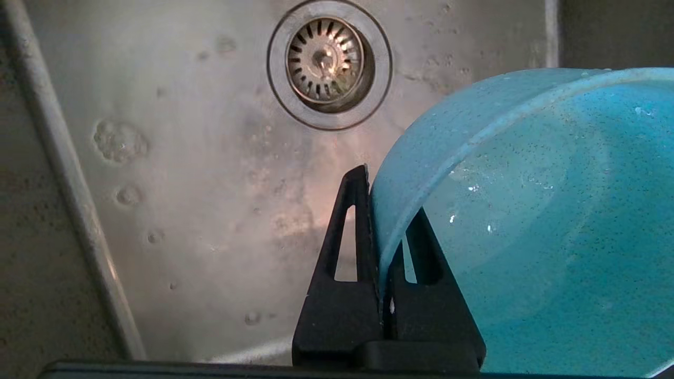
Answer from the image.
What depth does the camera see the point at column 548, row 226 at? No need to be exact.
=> 0.18 metres.
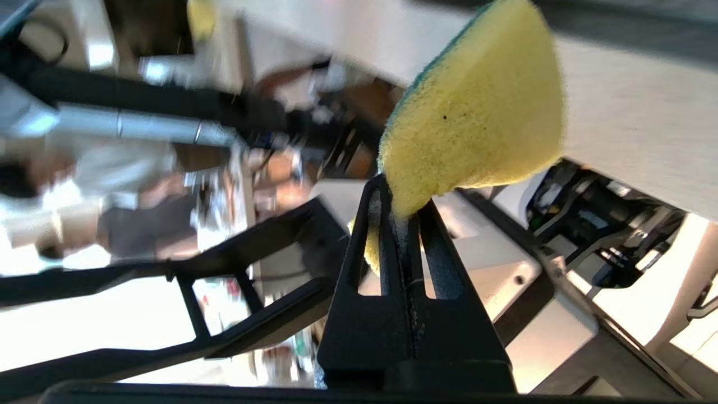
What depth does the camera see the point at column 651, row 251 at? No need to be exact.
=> 0.90 metres.
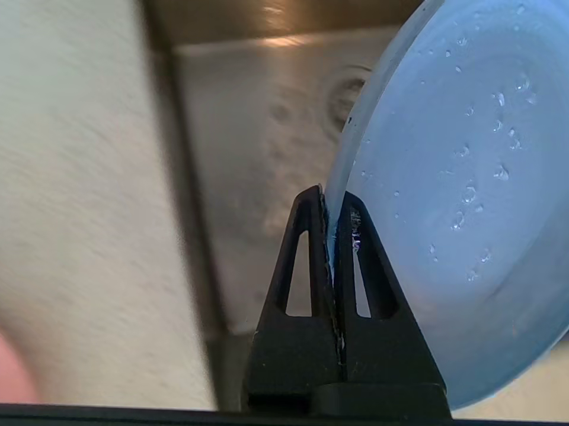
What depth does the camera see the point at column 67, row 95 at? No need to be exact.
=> 0.27 metres.
